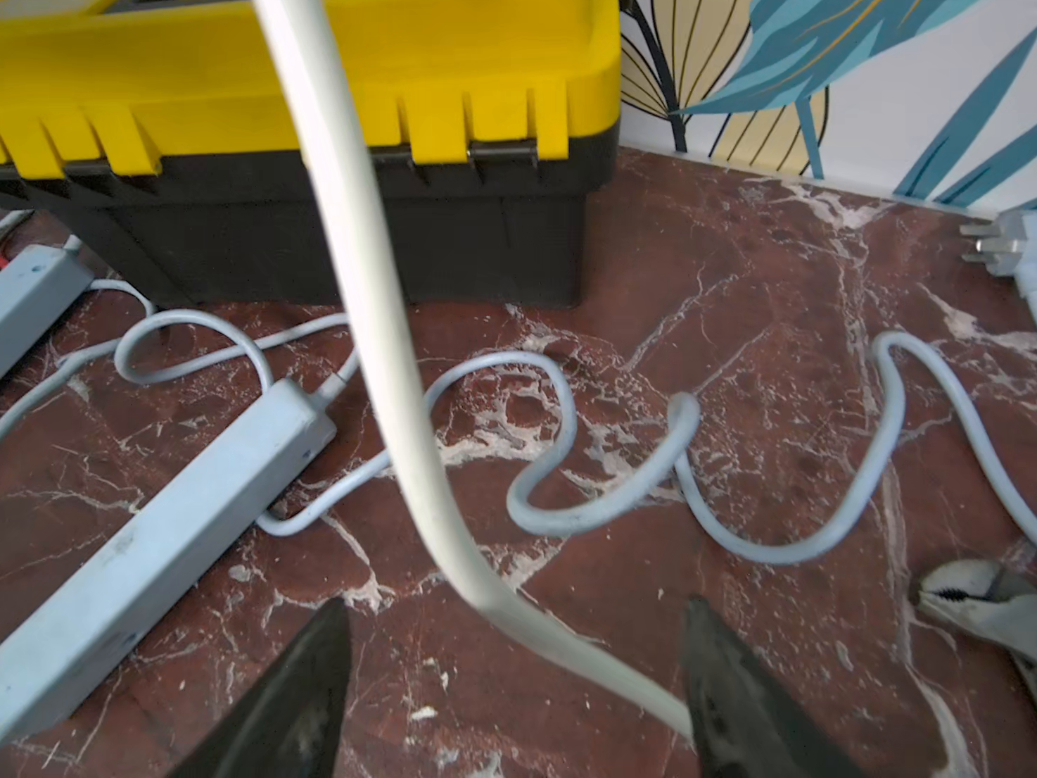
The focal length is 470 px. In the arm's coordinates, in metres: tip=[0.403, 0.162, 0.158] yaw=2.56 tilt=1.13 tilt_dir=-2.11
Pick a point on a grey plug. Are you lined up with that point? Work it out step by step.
Grey plug: pixel (1023, 236)
Spot straight below the gripper: (541, 690)
Gap right in the picture ~ 0.288 m
Gap up in the picture ~ 0.201 m
Picture right, in the arm's axes = (cos(yaw), sin(yaw)) = (cos(2.56), sin(2.56)) = (-0.836, 0.549)
Picture up, in the arm's axes = (-sin(yaw), cos(yaw)) = (-0.549, -0.836)
Move = gap right * picture right + gap up * picture up = 0.288 * (-0.836, 0.549) + 0.201 * (-0.549, -0.836) = (-0.351, -0.010) m
Target = tip + move = (0.403, 0.162) + (-0.351, -0.010) = (0.052, 0.152) m
Length of the move = sqrt((-0.351)**2 + (-0.010)**2) = 0.351 m
Lined up (within 0.02 m)? 0.351 >= 0.02, so no
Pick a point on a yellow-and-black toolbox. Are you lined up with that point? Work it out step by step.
Yellow-and-black toolbox: pixel (255, 79)
Spot straight below the gripper: (541, 690)
Gap right in the picture ~ -0.112 m
Gap up in the picture ~ 0.192 m
Picture right, in the arm's axes = (cos(yaw), sin(yaw)) = (cos(2.56), sin(2.56)) = (-0.836, 0.549)
Picture up, in the arm's axes = (-sin(yaw), cos(yaw)) = (-0.549, -0.836)
Move = gap right * picture right + gap up * picture up = -0.112 * (-0.836, 0.549) + 0.192 * (-0.549, -0.836) = (-0.012, -0.222) m
Target = tip + move = (0.403, 0.162) + (-0.012, -0.222) = (0.391, -0.060) m
Length of the move = sqrt((-0.012)**2 + (-0.222)**2) = 0.222 m
Lined up (within 0.02 m)? 0.222 >= 0.02, so no
